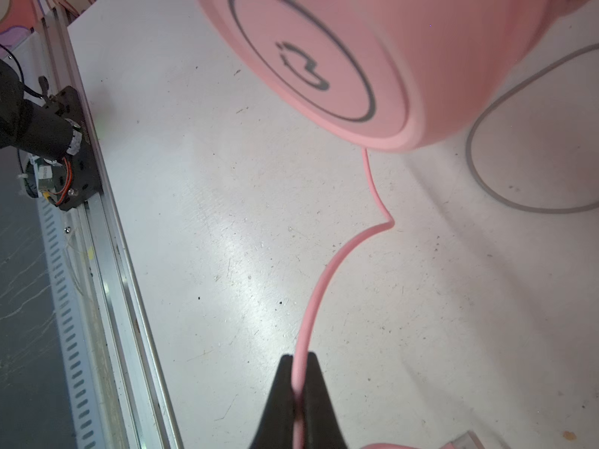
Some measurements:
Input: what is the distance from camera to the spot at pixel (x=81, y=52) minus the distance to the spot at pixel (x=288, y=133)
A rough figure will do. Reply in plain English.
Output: Depth-wise, the spot at pixel (x=81, y=52) exceeds the spot at pixel (x=288, y=133) by 14 cm.
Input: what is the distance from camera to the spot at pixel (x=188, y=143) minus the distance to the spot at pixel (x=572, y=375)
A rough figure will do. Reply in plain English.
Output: Depth-wise, the spot at pixel (x=188, y=143) exceeds the spot at pixel (x=572, y=375) by 14 cm.
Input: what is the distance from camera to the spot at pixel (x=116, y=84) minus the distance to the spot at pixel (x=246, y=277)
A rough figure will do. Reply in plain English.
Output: Depth-wise, the spot at pixel (x=116, y=84) exceeds the spot at pixel (x=246, y=277) by 12 cm.
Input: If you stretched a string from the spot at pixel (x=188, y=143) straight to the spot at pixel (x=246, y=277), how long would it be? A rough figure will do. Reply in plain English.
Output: Between the spot at pixel (x=188, y=143) and the spot at pixel (x=246, y=277), the distance is 19 cm.
